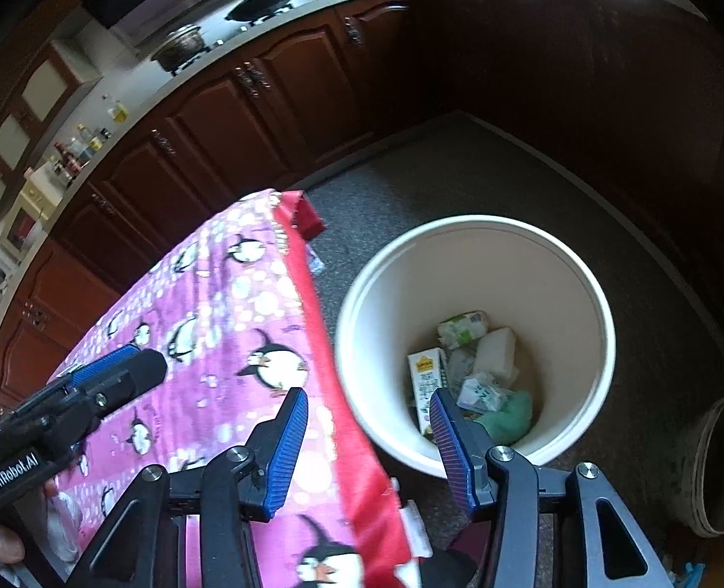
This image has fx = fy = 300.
farther from viewpoint the green-white wrapper at pixel (462,327) vs the red hem at pixel (342,413)	the green-white wrapper
the white bucket at pixel (484,276) camera distance	15.1 inches
the spot at pixel (319,549) or the green rag at pixel (509,413) nearer camera	the spot at pixel (319,549)
Euclidean the white bucket at pixel (484,276)–the white foam block at pixel (499,354)	5.2 inches
3D dist the milk carton at pixel (425,374) to the spot at pixel (576,147)	35.6 inches
depth to the spot at pixel (136,211)	40.5 inches
distance from camera to the spot at pixel (418,567)	4.4 inches
